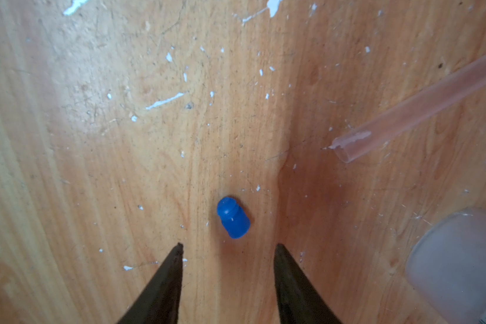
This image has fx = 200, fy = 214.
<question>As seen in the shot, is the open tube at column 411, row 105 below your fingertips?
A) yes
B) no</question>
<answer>B</answer>
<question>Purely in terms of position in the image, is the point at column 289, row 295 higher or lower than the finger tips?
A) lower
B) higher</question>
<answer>A</answer>
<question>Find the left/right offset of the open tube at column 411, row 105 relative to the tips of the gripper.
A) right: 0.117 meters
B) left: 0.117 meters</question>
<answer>A</answer>
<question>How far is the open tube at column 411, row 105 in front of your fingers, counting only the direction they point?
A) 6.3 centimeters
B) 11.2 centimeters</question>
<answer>A</answer>
